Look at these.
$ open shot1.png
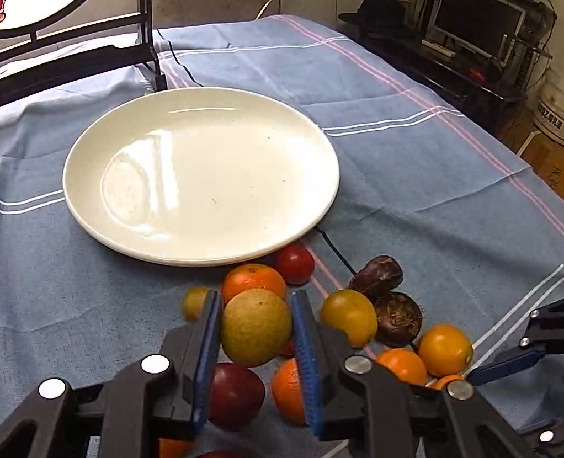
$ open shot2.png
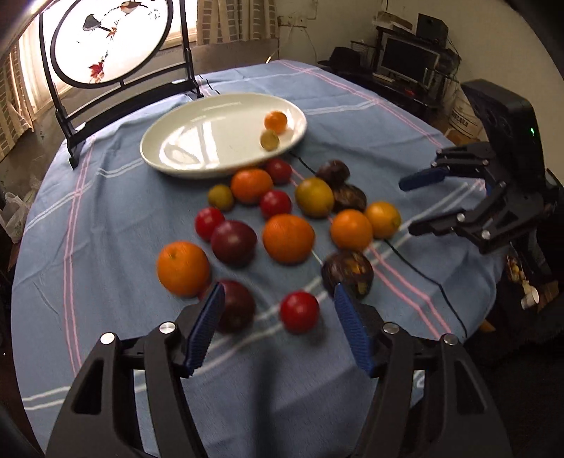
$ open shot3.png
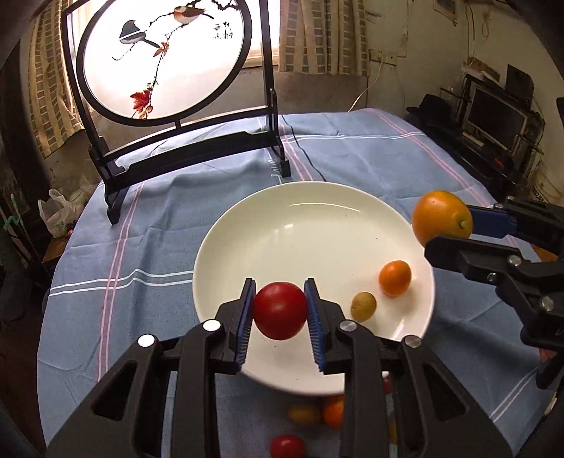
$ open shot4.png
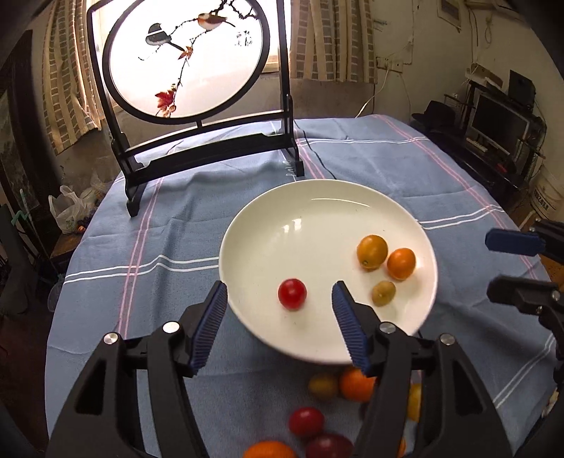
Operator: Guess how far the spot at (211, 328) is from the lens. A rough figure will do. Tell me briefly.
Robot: The depth of the spot at (211, 328) is 0.09 metres.
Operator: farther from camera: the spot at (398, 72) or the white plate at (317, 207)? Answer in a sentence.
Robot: Between the white plate at (317, 207) and the spot at (398, 72), the one that lies farther from the camera is the spot at (398, 72).
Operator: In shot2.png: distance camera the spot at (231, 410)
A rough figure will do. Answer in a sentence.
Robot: The camera sees the spot at (231, 410) at a depth of 0.11 metres.
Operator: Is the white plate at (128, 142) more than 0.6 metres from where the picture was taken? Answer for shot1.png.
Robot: no
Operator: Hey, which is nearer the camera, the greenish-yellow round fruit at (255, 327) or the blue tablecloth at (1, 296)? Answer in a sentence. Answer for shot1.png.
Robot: Of the greenish-yellow round fruit at (255, 327) and the blue tablecloth at (1, 296), the one in front from the camera's view is the greenish-yellow round fruit.
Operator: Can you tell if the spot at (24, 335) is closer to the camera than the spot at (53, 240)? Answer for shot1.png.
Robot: yes
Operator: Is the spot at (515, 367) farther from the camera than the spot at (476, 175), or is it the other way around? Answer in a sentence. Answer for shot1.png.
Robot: Of the two, the spot at (515, 367) and the spot at (476, 175), the farther is the spot at (476, 175).
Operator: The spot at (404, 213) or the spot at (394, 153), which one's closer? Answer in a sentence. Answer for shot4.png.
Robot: In the comparison between the spot at (394, 153) and the spot at (404, 213), the closer to the camera is the spot at (404, 213).
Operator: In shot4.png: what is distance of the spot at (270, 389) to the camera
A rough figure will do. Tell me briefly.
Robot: The depth of the spot at (270, 389) is 0.16 metres.
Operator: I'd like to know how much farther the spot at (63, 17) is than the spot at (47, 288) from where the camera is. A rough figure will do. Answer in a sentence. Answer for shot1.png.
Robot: Depth-wise, the spot at (63, 17) exceeds the spot at (47, 288) by 0.11 metres.
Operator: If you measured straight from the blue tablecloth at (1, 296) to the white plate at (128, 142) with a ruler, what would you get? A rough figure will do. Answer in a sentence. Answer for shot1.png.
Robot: The vector from the blue tablecloth at (1, 296) to the white plate at (128, 142) has a length of 0.21 metres.
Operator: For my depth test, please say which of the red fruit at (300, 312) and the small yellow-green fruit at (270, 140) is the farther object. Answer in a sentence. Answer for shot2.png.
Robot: Out of the red fruit at (300, 312) and the small yellow-green fruit at (270, 140), the one further from the camera is the small yellow-green fruit.
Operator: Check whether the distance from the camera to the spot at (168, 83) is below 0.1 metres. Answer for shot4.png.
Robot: no
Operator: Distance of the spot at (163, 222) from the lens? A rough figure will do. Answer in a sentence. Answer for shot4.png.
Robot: The range from the camera to the spot at (163, 222) is 0.33 metres.
